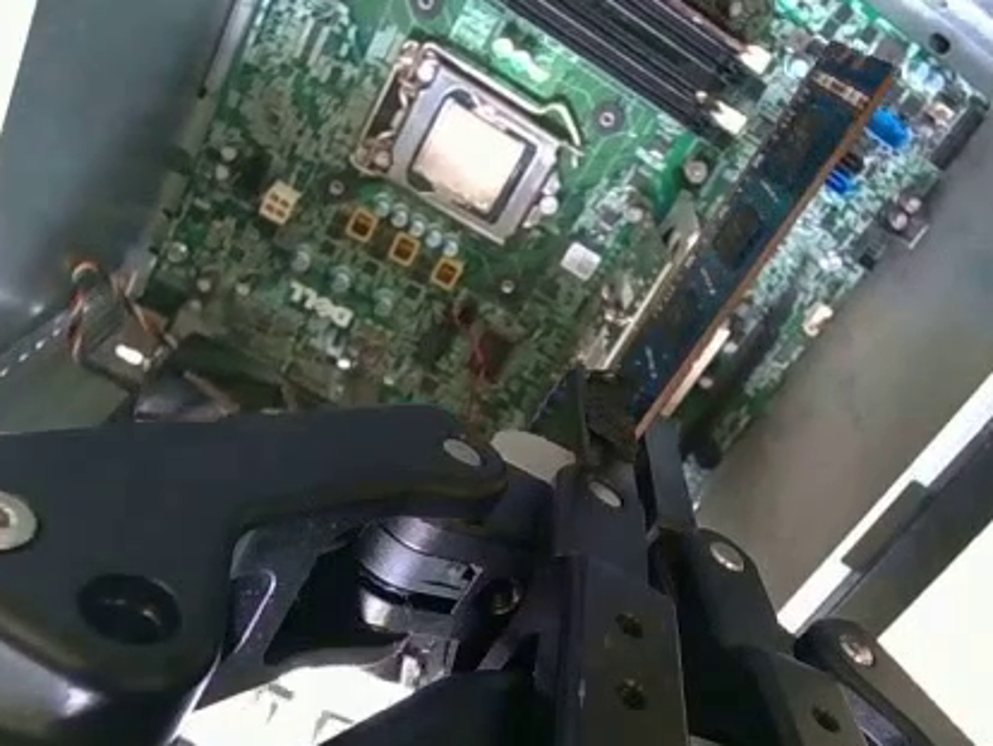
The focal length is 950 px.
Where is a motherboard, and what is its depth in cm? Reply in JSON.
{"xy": [497, 118], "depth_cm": 34.7}
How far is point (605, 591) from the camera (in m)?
0.096
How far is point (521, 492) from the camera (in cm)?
11.9
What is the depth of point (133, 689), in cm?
6.3
